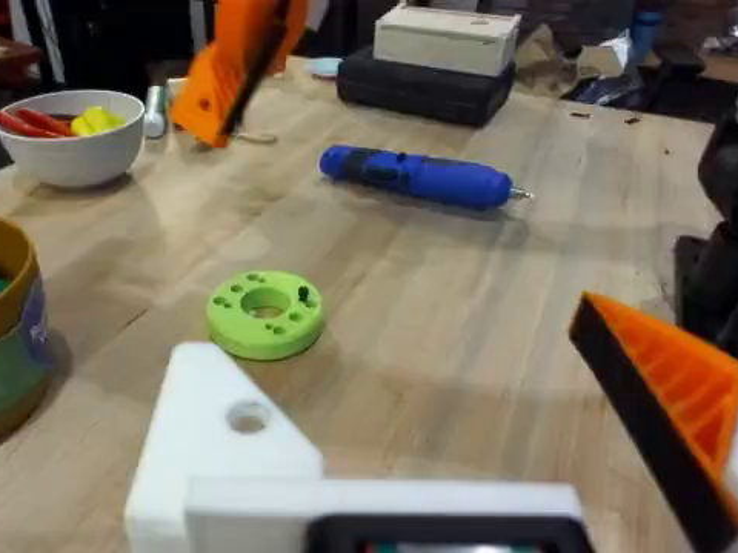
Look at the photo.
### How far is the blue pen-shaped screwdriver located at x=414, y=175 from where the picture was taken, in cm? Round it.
59 centimetres

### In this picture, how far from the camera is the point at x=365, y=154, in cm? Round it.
61 centimetres

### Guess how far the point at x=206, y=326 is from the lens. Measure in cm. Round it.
42 centimetres

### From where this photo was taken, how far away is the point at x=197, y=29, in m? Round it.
2.53 metres

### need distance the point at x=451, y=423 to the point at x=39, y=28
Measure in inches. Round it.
112 inches

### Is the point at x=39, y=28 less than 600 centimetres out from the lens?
Yes

